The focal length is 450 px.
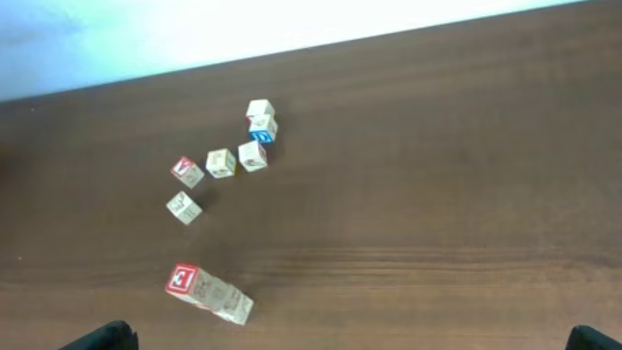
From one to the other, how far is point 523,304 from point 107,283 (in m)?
0.54

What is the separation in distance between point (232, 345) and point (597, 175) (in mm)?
470

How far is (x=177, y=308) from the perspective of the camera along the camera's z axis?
57.9 centimetres

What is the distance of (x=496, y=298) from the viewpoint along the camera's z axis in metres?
0.45

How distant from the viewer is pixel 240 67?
0.82 meters

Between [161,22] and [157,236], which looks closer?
[157,236]

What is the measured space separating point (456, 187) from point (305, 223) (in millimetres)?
199

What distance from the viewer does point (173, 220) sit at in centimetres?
66.6

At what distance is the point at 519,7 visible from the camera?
2.203 ft

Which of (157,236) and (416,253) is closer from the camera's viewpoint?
(416,253)

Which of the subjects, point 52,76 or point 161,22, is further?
point 52,76

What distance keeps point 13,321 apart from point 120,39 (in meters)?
0.49

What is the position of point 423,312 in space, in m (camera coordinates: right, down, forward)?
(0.123, 0.149, 0.472)

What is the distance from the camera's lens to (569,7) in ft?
2.12

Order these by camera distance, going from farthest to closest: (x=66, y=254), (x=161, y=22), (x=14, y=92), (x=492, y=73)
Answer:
(x=14, y=92), (x=161, y=22), (x=66, y=254), (x=492, y=73)

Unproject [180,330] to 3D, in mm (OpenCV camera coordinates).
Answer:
(-160, 192, 560)

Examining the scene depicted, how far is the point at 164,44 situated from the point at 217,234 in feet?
1.33

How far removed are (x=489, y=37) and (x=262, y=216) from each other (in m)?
0.43

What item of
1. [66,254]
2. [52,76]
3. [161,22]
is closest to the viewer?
[66,254]

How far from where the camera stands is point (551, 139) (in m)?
0.53

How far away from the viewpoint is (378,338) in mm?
472

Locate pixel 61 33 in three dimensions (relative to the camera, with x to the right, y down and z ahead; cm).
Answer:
(-44.9, -25.5, 84.4)

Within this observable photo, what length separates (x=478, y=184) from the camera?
0.53m
